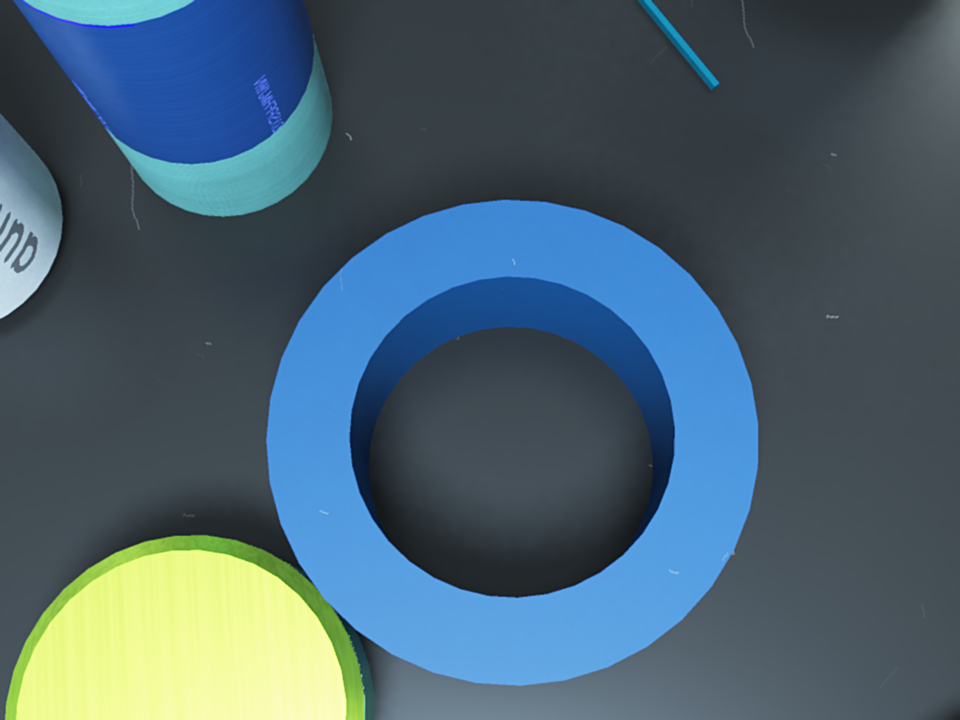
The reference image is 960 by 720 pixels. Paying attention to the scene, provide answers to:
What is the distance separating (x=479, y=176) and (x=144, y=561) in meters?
0.140

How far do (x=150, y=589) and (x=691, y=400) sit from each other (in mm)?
136

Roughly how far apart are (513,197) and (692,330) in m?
0.081

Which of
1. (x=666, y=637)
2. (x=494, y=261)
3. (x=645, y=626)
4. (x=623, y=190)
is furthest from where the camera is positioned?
(x=623, y=190)

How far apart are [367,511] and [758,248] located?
0.451 ft

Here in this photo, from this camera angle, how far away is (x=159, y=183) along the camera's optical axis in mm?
368

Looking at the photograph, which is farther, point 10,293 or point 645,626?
point 10,293

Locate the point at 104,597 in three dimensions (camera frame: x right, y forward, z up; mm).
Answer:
(-89, 325, -56)

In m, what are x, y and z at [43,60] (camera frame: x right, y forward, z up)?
(-0.126, 0.395, 0.086)

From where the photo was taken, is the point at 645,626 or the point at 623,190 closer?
the point at 645,626

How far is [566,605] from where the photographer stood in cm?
31.0

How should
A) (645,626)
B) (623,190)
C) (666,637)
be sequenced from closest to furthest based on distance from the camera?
(645,626)
(666,637)
(623,190)

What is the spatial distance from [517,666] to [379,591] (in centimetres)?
3.5

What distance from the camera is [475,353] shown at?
1.225 ft

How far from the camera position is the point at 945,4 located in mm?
395

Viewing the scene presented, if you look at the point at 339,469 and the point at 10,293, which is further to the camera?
the point at 10,293

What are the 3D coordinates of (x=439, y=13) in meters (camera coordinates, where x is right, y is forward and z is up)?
(-0.012, 0.396, 0.100)

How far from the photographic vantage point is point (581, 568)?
1.180 ft

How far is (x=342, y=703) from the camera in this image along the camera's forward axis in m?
0.319

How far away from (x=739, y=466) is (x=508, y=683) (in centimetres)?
7.3

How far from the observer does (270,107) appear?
333mm

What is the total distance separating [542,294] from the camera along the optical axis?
0.340 meters

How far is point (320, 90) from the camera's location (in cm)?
36.6
